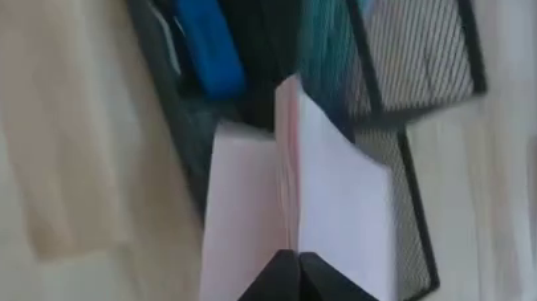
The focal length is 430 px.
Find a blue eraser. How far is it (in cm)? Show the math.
Position in the image: (218, 65)
Opposite edges: (188, 50), (229, 35)
Size in pixels = sqrt((229 - 188)^2 + (50 - 35)^2) = 44 px
Real size ≈ 2.1 cm
Distance = focal length * real size / size in pixels = 430 * 2.1 / 44 = 20.5 cm
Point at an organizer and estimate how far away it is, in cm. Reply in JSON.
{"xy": [341, 0], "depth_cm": 20.2}
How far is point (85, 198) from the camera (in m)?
0.205
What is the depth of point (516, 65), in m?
0.324
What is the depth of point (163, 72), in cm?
20.4
